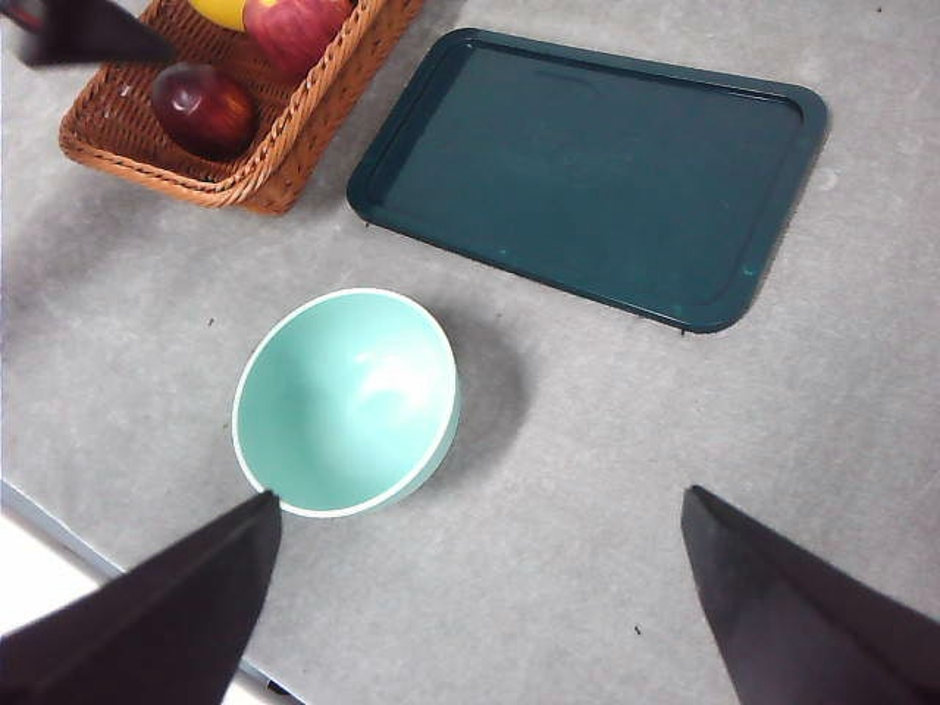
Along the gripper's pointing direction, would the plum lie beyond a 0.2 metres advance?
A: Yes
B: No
A
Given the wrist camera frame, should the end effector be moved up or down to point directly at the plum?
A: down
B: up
B
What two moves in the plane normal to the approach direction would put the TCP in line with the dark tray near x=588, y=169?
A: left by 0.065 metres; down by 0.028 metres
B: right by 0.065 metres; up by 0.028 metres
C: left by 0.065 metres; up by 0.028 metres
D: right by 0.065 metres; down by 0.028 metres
B
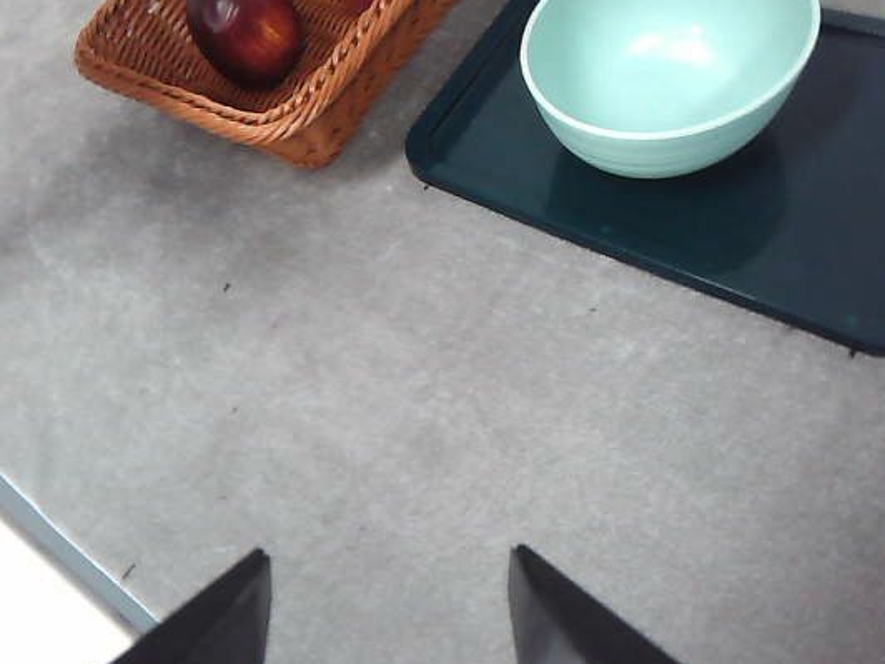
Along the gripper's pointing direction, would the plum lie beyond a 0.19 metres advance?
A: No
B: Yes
B
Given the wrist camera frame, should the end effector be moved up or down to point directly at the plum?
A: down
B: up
B
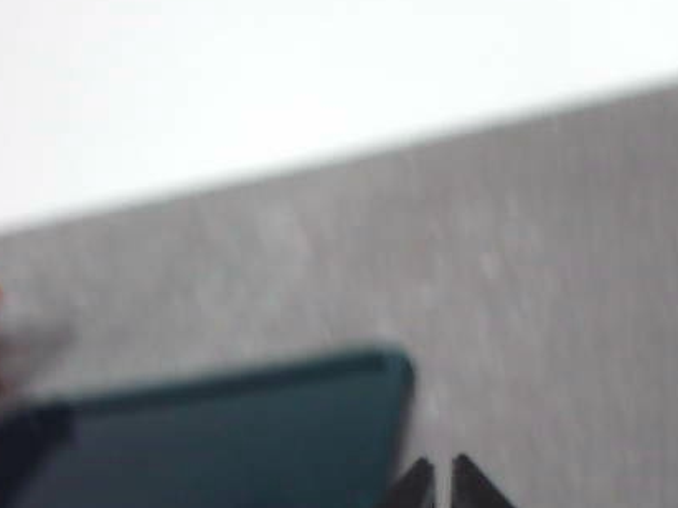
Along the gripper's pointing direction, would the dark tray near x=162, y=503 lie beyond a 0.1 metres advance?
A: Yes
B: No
A
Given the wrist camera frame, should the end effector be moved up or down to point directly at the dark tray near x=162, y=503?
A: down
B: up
A
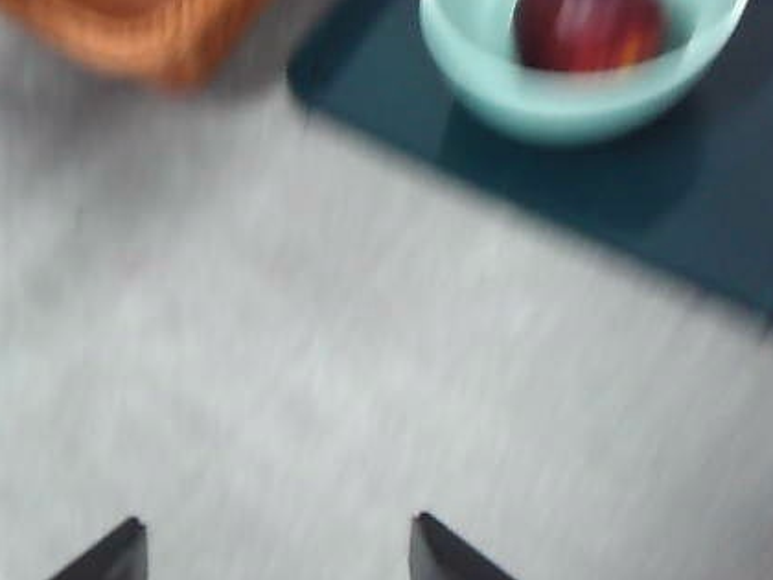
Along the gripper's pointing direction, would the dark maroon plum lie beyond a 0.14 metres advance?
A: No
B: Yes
B
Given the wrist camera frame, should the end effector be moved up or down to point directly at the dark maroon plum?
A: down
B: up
B
